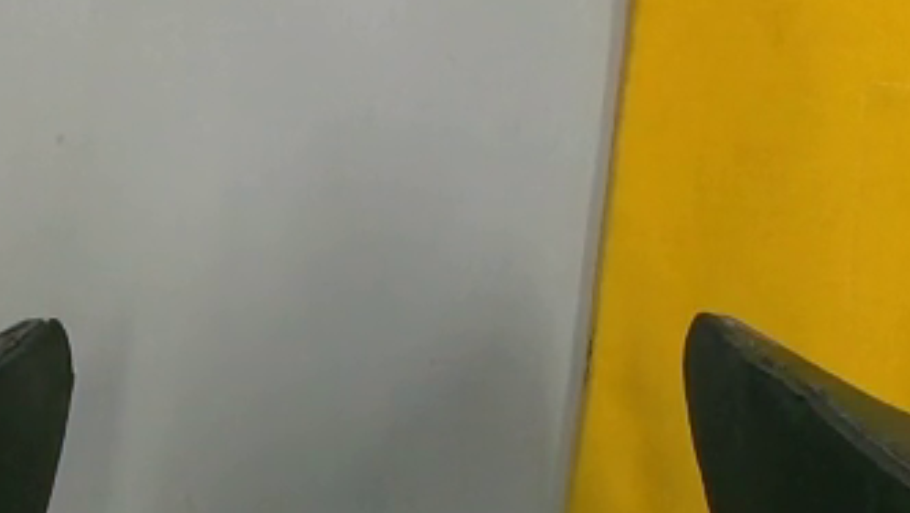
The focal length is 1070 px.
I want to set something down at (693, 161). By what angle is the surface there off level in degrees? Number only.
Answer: 2
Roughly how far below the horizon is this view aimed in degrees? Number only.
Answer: 67
